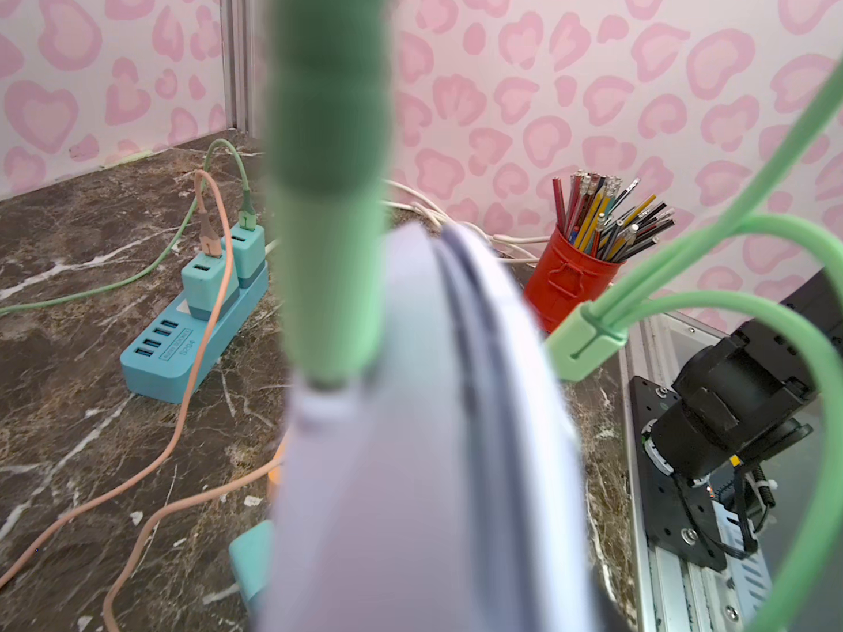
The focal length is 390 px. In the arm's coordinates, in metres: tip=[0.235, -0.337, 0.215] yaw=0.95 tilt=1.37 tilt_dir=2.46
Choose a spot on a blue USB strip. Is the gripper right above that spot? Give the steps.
Blue USB strip: at (190, 352)
Where the gripper would land: below the image
Offset right in the image ≈ -0.159 m
Offset up in the image ≈ 0.179 m
Image right, in the arm's axes = (cos(yaw), sin(yaw)) = (cos(0.95), sin(0.95)) = (0.582, 0.813)
Image up, in the arm's axes = (-sin(yaw), cos(yaw)) = (-0.813, 0.582)
Move = offset right * image right + offset up * image up = -0.159 * (0.582, 0.813) + 0.179 * (-0.813, 0.582) = (-0.238, -0.025) m
New position = tip + move = (0.235, -0.337) + (-0.238, -0.025) = (-0.003, -0.362) m
Distance to move = sqrt((-0.238)^2 + (-0.025)^2) = 0.239 m
Lined up (within 0.02 m)? 0.239 >= 0.02, so no
